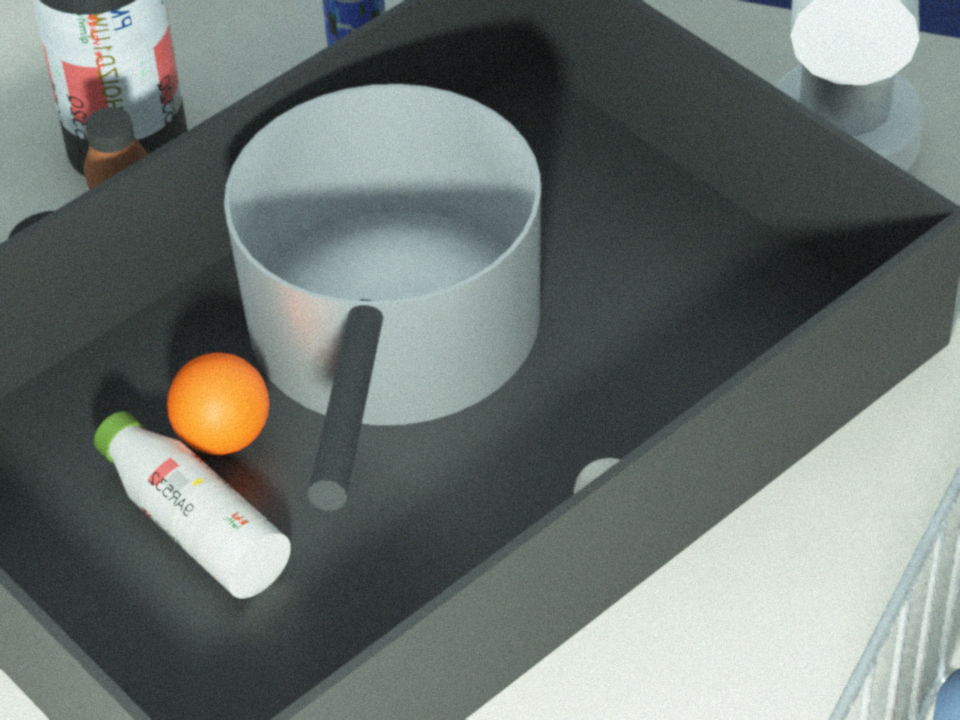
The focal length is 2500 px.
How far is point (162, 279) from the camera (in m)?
1.674
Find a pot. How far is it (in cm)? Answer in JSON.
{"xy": [386, 235], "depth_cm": 170.8}
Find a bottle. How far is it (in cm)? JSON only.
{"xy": [194, 506], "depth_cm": 150.1}
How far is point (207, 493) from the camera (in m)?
1.505
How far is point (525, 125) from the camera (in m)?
1.783
